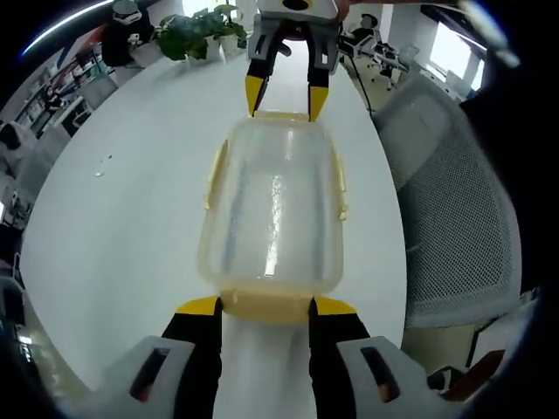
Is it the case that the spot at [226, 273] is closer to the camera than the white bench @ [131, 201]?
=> yes
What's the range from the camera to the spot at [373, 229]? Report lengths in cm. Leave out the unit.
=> 22.0
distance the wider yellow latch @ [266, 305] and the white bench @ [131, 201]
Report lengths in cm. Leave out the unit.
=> 27.9
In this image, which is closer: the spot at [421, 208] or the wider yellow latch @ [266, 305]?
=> wider yellow latch @ [266, 305]
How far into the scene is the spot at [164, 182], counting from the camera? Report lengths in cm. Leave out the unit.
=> 25.8
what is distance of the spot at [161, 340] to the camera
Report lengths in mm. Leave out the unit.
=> 52
